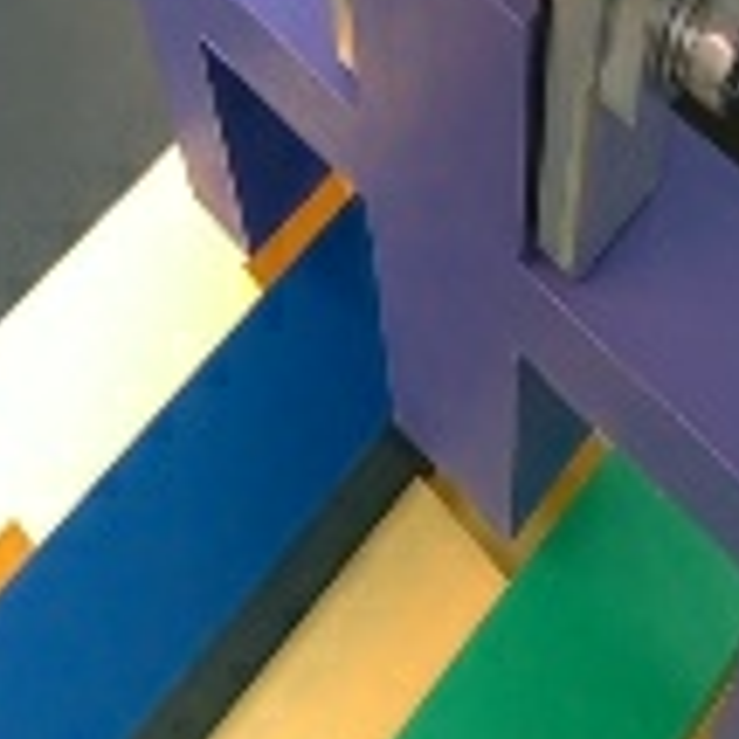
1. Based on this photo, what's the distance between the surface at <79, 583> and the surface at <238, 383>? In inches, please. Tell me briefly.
distance from the surface at <79, 583> to the surface at <238, 383> is roughly 1.7in
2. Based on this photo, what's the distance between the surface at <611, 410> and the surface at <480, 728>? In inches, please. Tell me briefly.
distance from the surface at <611, 410> to the surface at <480, 728> is roughly 2.6in
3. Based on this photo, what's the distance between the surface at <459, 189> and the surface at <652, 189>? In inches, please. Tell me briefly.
distance from the surface at <459, 189> to the surface at <652, 189> is roughly 1.1in
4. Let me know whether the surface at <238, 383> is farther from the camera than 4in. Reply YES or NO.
YES
